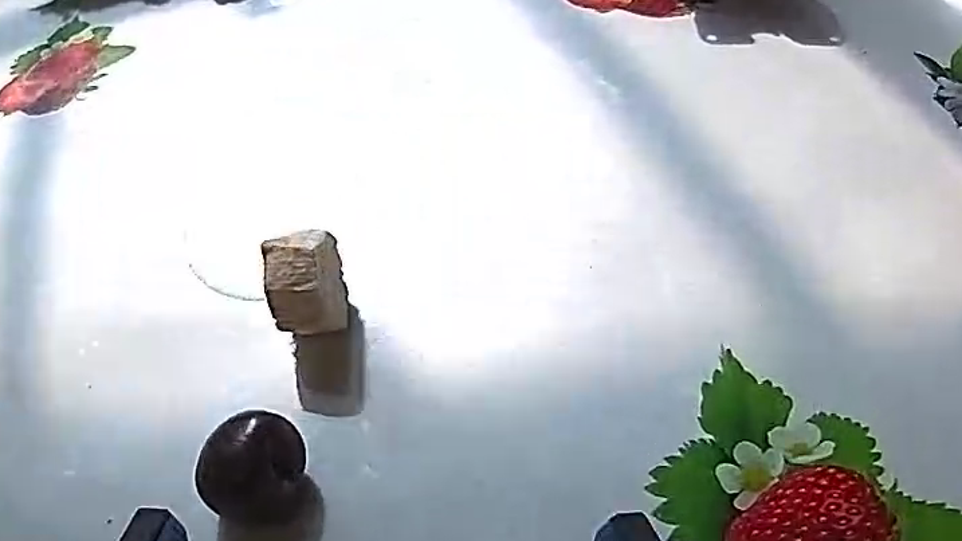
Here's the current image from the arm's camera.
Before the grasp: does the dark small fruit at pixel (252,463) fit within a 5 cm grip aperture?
yep

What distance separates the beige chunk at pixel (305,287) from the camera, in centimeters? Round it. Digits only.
21

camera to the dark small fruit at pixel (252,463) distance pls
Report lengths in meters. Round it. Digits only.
0.18

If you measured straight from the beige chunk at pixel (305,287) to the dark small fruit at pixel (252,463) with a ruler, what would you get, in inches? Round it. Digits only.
2

